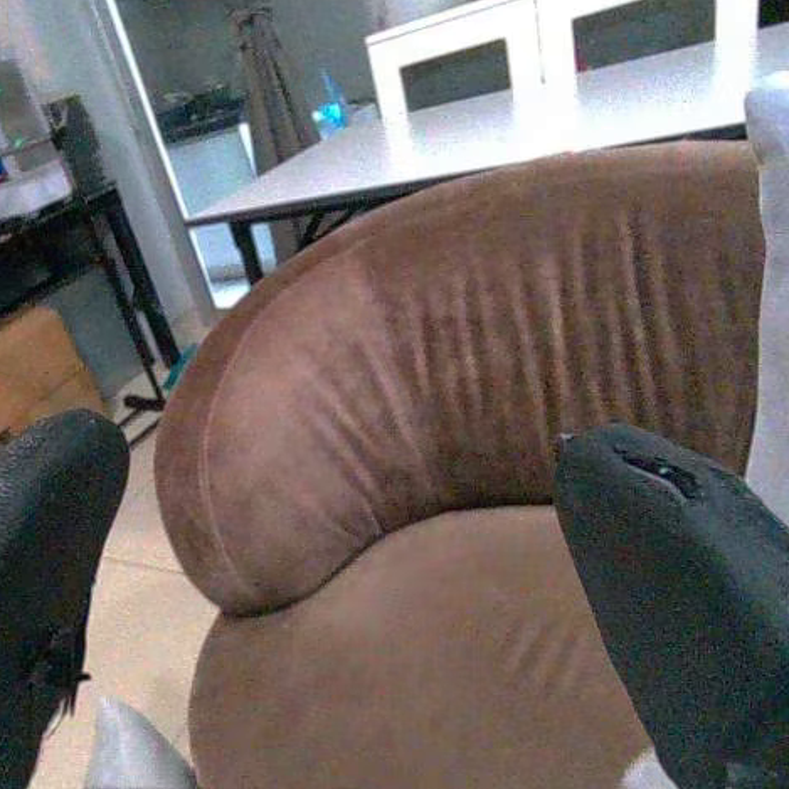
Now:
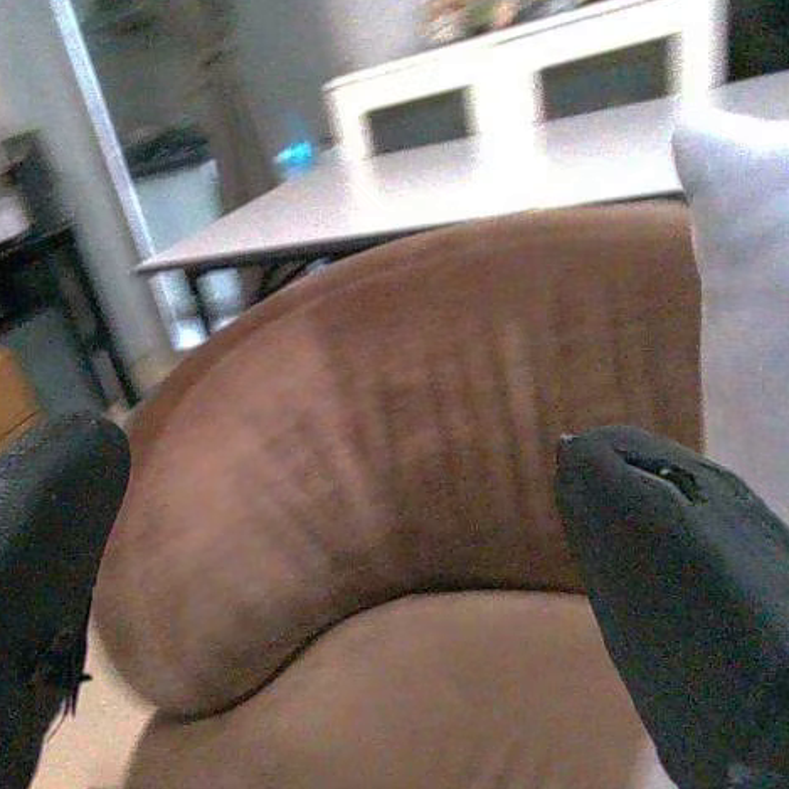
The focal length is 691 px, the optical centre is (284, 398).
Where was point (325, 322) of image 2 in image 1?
[372, 259]
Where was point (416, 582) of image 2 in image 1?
[456, 500]
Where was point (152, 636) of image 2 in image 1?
[221, 540]
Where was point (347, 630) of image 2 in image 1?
[393, 542]
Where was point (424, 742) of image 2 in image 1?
[467, 627]
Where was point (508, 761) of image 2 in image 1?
[542, 639]
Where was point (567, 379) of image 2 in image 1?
[599, 306]
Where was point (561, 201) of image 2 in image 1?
[594, 143]
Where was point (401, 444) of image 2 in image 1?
[443, 371]
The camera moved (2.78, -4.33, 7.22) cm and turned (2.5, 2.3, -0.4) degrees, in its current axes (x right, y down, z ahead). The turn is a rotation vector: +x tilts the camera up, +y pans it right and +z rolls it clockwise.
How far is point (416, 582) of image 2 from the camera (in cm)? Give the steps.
Match in image 1: (456, 500)
Lens distortion: small
With the camera's turn undone = (456, 500) rotated by (-2.5, -2.3, 0.4) degrees = (427, 531)
Shift in y = 531 − 582 = -51 px
Pixels from centre = 531 − 398 = 133 px
Depth = (focal length × move down − pixels from centre × move ahead) ÷ shift = (691 × (-4.33) − 133 × 7.22) ÷ (-51) = (-2992.03 − 960.26) ÷ (-51) = -3952.29 ÷ (-51) = 77.5 cm
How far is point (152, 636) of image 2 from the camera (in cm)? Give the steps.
Match in image 1: (221, 540)
Lens distortion: small
With the camera's turn undone = (221, 540) rotated by (-2.5, -2.3, 0.4) degrees = (191, 572)
Shift in y = 572 − 636 = -64 px
Pixels from centre = 572 − 398 = 174 px
Depth = (focal length × move down − pixels from centre × move ahead) ÷ shift = (691 × (-4.33) − 174 × 7.22) ÷ (-64) = (-2992.03 − 1256.28) ÷ (-64) = -4248.31 ÷ (-64) = 66.4 cm
